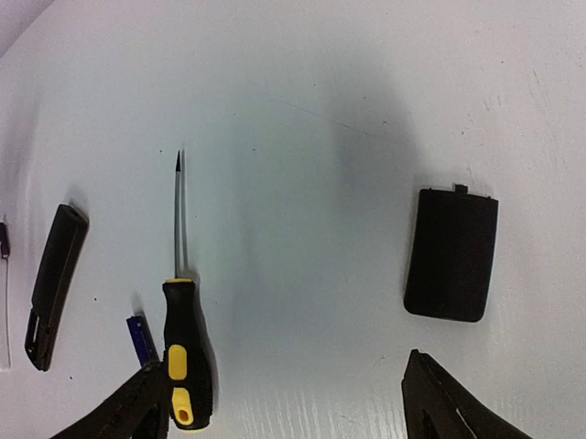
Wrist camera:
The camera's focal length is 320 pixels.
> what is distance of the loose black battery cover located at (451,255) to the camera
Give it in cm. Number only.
12.5
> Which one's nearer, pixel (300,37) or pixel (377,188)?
pixel (377,188)
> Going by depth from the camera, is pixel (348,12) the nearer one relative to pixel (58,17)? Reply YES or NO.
YES
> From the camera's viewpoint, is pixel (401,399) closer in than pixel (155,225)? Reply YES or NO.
YES
